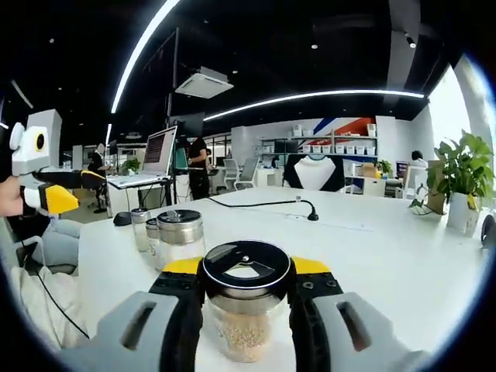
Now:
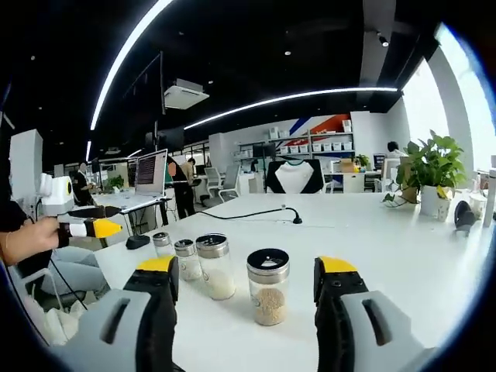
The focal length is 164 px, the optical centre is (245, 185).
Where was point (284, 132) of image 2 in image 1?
[308, 131]
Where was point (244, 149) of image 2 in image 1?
[266, 145]
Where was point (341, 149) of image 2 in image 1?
[364, 154]
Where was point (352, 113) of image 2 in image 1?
[377, 117]
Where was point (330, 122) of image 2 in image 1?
[355, 124]
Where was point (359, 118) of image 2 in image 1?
[384, 123]
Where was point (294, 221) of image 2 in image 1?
[309, 217]
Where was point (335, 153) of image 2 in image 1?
[357, 156]
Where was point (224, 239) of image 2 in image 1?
[196, 216]
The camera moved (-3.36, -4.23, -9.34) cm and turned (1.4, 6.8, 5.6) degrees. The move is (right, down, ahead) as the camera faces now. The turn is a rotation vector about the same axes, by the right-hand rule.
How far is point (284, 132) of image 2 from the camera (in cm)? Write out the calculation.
Same point in image 1: (308, 131)
Lens distortion: too large to triangulate
Depth ~ 523.6 cm
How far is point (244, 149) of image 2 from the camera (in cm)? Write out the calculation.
Same point in image 1: (266, 145)
Lens distortion: small
Without the rotation = (266, 145) rotated by (-1.4, -6.8, -5.6) degrees = (243, 149)
Shift in x = 243 - 244 = -1 px, too small to triangulate
Depth ~ 594.8 cm
